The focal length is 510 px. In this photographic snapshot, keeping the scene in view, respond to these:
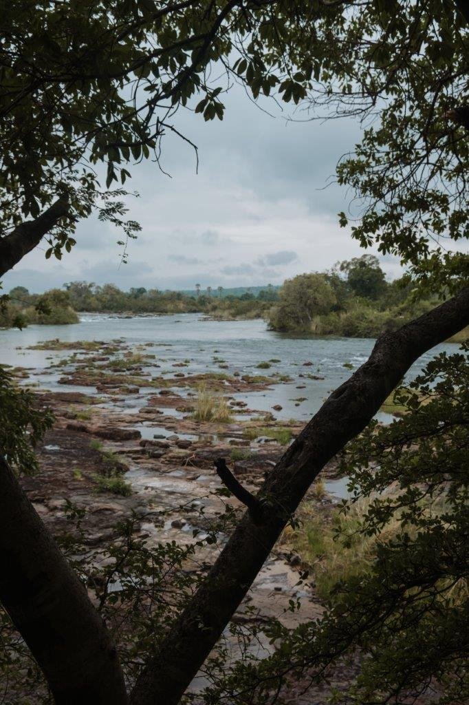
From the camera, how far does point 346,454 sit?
10.1 ft

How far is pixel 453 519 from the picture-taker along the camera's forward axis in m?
2.62

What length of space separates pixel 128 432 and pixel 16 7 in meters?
10.9

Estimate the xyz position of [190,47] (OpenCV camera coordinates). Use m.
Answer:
(-0.19, -1.31, 2.20)

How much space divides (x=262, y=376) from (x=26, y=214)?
2111 cm

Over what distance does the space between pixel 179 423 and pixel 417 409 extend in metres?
11.8

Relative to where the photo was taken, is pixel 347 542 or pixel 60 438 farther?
pixel 60 438

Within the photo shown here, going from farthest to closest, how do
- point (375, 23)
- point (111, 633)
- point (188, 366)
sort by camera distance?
point (188, 366) → point (375, 23) → point (111, 633)

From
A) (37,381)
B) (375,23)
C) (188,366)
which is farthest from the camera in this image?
(188,366)

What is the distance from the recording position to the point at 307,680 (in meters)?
4.45

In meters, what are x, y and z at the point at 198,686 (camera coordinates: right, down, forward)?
(-0.31, 2.91, 4.45)

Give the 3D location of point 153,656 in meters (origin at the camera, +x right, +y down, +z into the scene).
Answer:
(-0.31, 1.14, 1.92)

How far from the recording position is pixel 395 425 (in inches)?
115

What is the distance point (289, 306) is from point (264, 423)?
40562 mm

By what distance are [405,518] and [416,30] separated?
2.76 metres

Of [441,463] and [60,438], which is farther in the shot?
[60,438]

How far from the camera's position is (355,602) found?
2342 mm

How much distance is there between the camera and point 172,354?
34.1m

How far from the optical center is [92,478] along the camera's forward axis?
28.8 ft

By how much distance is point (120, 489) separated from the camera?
8.22 metres

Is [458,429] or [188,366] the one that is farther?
[188,366]

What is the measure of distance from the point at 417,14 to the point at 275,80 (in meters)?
0.86

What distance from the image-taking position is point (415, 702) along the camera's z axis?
4156mm
